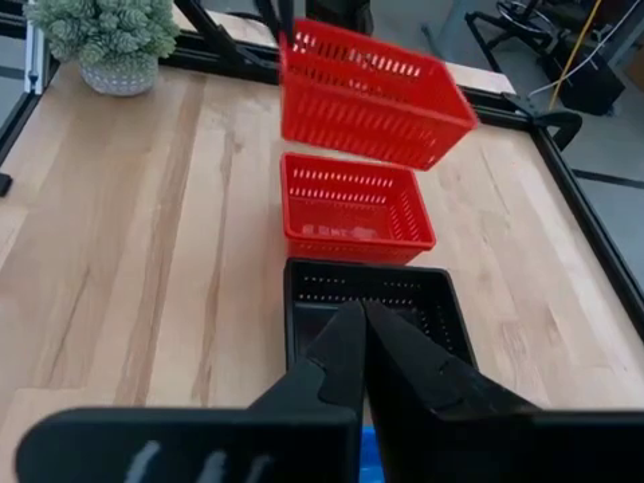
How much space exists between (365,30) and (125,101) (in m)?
0.33

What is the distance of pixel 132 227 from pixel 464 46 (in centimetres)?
310.3

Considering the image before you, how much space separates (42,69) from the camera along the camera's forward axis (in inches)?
20.45

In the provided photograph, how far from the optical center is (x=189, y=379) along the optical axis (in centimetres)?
35.5

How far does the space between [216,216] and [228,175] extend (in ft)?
0.21

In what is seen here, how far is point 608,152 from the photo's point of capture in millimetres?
2563

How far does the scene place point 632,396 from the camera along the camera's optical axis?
447 millimetres

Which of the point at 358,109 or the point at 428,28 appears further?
the point at 428,28

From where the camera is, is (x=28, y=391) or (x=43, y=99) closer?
(x=28, y=391)

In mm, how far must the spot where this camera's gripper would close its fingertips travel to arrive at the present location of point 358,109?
237

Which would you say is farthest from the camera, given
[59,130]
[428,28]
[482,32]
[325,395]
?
[482,32]

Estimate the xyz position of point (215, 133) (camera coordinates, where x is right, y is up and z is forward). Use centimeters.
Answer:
(-13.4, 13.5, 54.9)

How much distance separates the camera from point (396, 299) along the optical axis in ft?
1.41

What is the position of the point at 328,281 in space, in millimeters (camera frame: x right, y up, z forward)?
(5, -36, 398)

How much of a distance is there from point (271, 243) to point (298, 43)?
0.20 meters

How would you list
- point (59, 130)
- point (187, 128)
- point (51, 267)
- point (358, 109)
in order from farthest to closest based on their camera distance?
point (187, 128) → point (59, 130) → point (51, 267) → point (358, 109)

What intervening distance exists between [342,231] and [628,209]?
2337 mm

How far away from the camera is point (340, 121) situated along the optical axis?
0.33m

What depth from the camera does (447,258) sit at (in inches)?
20.06

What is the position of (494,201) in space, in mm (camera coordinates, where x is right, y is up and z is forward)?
(235, 54, 596)

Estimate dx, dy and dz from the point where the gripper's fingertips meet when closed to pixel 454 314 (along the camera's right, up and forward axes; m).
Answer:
(0.105, -0.045, 0.273)

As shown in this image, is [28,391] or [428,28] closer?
[28,391]

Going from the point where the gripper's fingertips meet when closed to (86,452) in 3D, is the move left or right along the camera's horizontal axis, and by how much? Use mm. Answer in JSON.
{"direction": "left", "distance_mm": 30}

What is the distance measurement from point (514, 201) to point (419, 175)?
141 mm

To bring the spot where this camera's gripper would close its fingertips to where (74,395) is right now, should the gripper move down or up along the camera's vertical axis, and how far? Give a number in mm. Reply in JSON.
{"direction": "down", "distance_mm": 97}

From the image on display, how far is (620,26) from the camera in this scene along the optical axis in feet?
8.90

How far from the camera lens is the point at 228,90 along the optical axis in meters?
0.61
